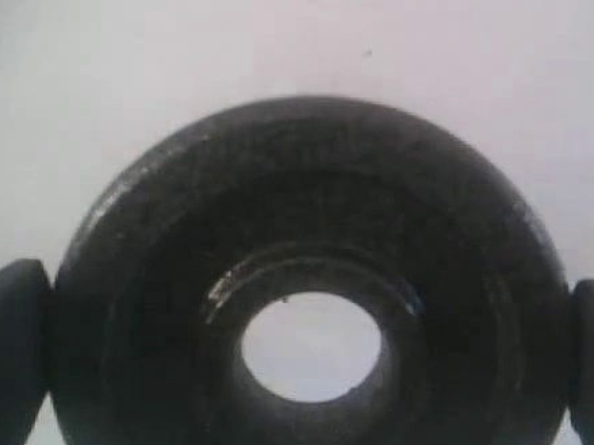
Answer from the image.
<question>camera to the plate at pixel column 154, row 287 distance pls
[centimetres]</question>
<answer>The depth at the plate at pixel column 154, row 287 is 10.1 centimeters.</answer>
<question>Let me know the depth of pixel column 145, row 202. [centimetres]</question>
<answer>Relative to the camera, pixel column 145, row 202 sits at a depth of 9.8 centimeters.</answer>
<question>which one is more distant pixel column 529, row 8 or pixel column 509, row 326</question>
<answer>Comparing pixel column 509, row 326 and pixel column 529, row 8, the more distant object is pixel column 529, row 8.</answer>
